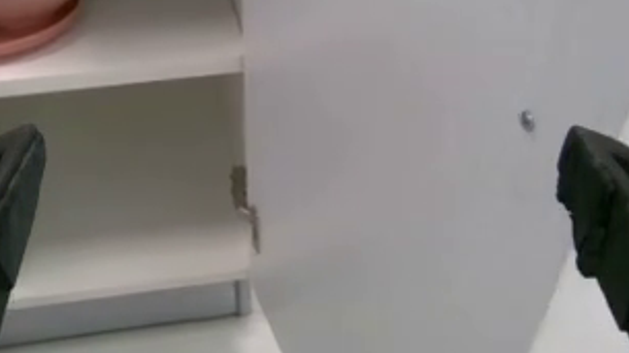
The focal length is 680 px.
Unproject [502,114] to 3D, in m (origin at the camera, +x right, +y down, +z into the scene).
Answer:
(0.074, -0.025, 0.275)

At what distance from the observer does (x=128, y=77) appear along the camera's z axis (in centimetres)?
60.4

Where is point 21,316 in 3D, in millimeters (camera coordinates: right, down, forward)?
(-362, 174, 803)

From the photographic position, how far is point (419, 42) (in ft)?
1.047

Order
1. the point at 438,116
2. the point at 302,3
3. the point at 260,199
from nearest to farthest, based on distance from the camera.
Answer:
the point at 438,116 < the point at 302,3 < the point at 260,199

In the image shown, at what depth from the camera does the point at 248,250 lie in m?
0.783

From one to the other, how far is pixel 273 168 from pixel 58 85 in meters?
0.208

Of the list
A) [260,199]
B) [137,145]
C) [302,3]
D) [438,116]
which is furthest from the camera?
[137,145]

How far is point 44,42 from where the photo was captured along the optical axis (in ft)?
2.001

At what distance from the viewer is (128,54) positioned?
611mm

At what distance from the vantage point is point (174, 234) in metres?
0.807

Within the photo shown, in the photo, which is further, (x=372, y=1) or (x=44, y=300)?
(x=44, y=300)

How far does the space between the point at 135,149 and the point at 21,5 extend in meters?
0.324

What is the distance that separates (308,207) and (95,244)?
0.372 meters

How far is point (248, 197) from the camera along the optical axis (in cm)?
71.9

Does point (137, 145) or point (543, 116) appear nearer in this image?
point (543, 116)

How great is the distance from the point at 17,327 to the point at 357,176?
0.581 m

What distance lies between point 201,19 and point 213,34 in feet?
0.105

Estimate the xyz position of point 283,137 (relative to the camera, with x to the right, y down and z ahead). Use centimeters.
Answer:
(-2.7, -3.2, 55.0)

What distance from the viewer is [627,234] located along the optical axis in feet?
0.343

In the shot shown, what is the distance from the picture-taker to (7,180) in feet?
0.331

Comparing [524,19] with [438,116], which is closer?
[524,19]

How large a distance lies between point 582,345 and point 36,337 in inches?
27.07
